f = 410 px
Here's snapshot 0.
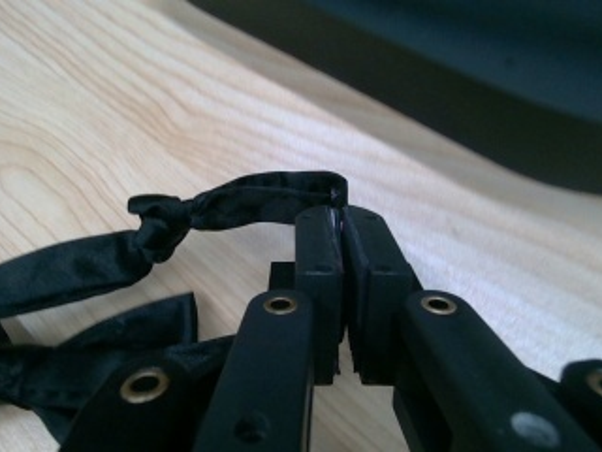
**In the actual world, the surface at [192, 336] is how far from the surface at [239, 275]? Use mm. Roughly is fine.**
32 mm

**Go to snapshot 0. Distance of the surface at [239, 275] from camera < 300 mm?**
Yes

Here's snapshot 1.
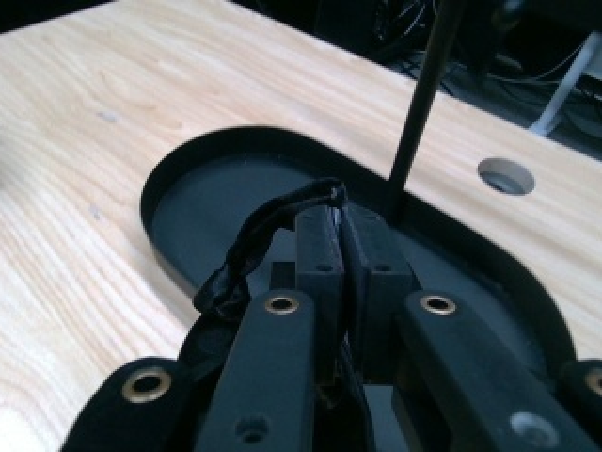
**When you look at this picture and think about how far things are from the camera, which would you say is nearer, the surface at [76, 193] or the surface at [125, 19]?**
The surface at [76, 193]

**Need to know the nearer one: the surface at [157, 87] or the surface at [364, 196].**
The surface at [364, 196]

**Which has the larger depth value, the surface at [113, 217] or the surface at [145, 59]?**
The surface at [145, 59]

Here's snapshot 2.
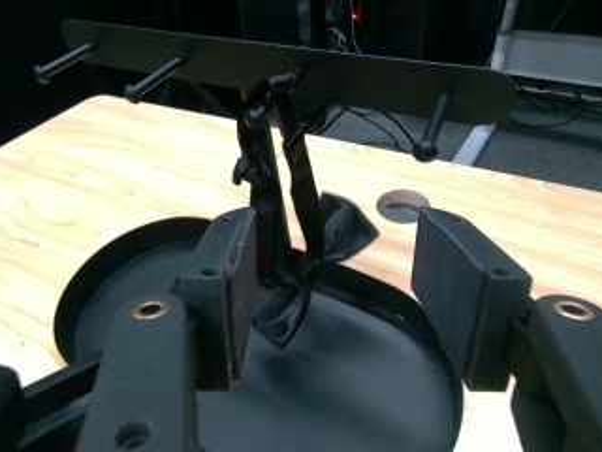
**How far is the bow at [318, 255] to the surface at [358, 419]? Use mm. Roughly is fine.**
102 mm

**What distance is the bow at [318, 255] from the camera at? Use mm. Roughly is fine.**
251 mm

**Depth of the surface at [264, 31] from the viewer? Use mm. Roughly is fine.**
1396 mm

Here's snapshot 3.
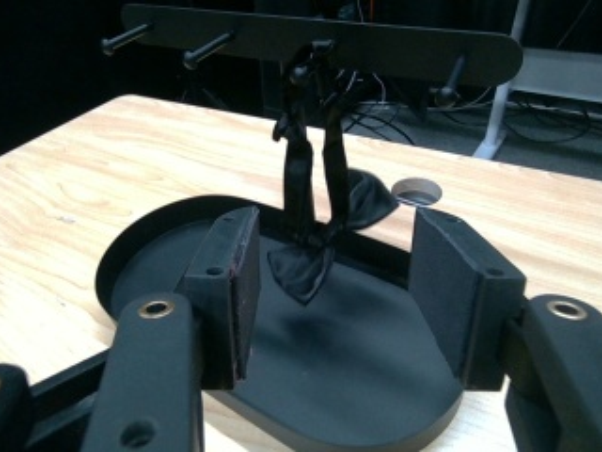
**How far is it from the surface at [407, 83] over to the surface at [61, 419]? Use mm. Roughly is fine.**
1869 mm

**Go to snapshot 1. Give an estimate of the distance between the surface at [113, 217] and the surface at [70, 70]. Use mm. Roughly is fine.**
236 mm

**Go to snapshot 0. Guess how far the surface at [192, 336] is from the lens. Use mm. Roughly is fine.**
98 mm

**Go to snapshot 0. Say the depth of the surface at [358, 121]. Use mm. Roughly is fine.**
150 mm

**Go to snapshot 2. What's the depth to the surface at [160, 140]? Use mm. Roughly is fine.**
530 mm

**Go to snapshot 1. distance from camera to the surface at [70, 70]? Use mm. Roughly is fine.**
439 mm

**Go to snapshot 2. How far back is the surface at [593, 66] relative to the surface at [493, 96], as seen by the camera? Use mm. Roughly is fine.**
1096 mm

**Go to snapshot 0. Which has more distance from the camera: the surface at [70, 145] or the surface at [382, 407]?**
The surface at [70, 145]

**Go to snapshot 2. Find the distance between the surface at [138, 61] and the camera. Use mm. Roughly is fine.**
230 mm

